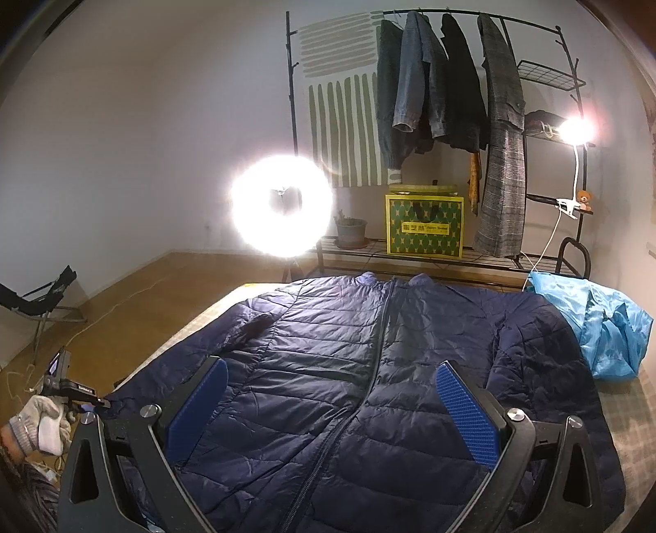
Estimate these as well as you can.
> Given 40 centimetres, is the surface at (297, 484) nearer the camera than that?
yep
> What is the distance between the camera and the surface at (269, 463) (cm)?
approx. 22.4 centimetres
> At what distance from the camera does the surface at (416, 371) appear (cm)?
approx. 34.7 centimetres
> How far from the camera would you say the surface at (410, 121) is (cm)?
approx. 65.7 centimetres
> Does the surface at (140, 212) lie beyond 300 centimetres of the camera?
nope
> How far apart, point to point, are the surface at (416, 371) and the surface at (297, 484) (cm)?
approx. 23.4 centimetres
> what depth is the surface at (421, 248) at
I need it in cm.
approx. 101.8 centimetres
